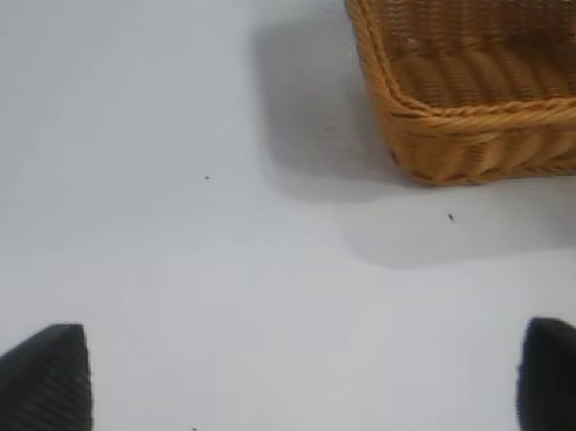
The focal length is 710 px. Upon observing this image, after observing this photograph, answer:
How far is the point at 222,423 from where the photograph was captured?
354mm

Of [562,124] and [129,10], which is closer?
[562,124]

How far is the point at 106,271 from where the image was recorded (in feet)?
1.344

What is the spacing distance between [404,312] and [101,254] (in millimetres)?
178

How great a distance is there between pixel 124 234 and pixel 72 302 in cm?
5.2

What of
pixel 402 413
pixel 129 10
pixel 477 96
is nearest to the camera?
pixel 402 413

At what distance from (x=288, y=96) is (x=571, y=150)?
19.5 centimetres

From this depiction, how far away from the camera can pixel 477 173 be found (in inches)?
17.08

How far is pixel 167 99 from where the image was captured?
0.503 m

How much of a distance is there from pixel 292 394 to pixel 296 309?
5.0 cm

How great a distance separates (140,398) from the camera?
0.362m

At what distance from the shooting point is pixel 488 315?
39.3cm

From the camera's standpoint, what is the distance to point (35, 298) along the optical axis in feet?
1.313

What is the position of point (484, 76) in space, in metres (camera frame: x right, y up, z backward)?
(0.141, 0.100, -0.508)

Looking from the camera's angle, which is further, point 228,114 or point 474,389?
point 228,114

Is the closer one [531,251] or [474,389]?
[474,389]

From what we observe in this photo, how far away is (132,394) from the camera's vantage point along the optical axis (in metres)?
0.364

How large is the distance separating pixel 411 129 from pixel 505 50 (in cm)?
19.1

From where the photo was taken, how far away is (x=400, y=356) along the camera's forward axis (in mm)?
376

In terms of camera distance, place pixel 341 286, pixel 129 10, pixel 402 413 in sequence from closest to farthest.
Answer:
pixel 402 413, pixel 341 286, pixel 129 10

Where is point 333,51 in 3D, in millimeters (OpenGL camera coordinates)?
(35, 125, -540)

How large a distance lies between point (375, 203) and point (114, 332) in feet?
0.568

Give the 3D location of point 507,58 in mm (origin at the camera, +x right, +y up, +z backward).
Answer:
(162, 116, -522)
